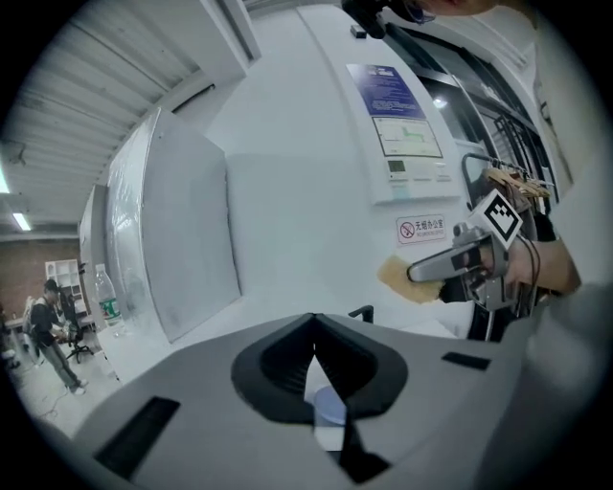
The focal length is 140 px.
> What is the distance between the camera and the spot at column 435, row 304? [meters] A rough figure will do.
0.50 meters from the camera.
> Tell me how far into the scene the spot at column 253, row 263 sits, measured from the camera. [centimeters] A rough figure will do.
It's 57 centimeters away.
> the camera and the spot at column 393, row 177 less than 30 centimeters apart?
no
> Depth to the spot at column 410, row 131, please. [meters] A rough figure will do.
0.46 meters, roughly.
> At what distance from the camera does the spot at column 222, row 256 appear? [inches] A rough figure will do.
The spot at column 222, row 256 sits about 19 inches away.
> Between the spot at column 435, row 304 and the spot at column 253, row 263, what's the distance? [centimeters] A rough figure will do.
It's about 82 centimeters.
